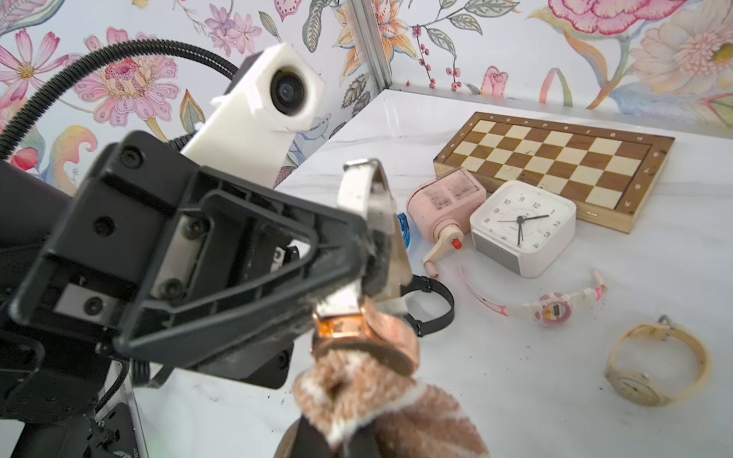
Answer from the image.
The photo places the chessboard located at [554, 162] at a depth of 450mm.
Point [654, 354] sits 320mm from the camera.
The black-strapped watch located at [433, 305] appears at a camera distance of 409mm.
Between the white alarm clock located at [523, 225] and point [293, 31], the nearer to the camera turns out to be the white alarm clock located at [523, 225].
